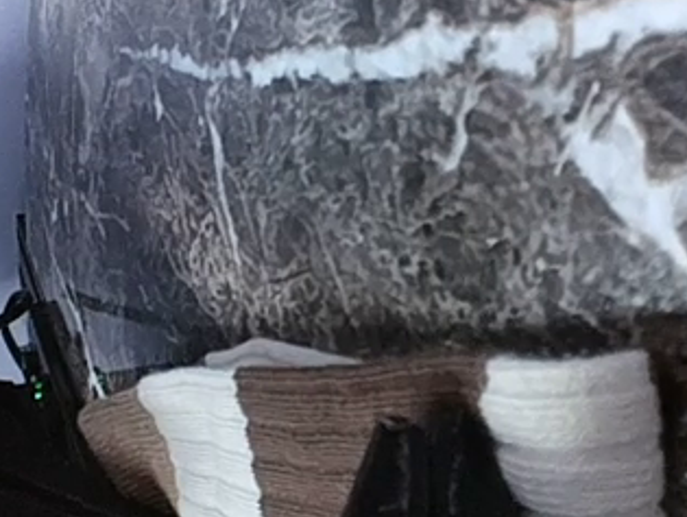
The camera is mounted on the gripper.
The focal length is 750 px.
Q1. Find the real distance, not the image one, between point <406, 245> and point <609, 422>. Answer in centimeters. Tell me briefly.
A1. The distance from point <406, 245> to point <609, 422> is 4.4 cm.

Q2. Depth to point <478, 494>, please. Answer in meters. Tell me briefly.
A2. Seen from the camera, point <478, 494> lies at a depth of 0.064 m.

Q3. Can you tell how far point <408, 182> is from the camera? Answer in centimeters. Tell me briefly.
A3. Seen from the camera, point <408, 182> lies at a depth of 10.2 cm.

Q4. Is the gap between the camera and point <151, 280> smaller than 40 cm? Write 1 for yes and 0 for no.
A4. 1

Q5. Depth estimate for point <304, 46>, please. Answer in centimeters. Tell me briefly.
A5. Measured from the camera, point <304, 46> is 12.3 cm away.

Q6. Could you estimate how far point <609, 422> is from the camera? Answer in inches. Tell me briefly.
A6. The camera sees point <609, 422> at a depth of 2.6 in.

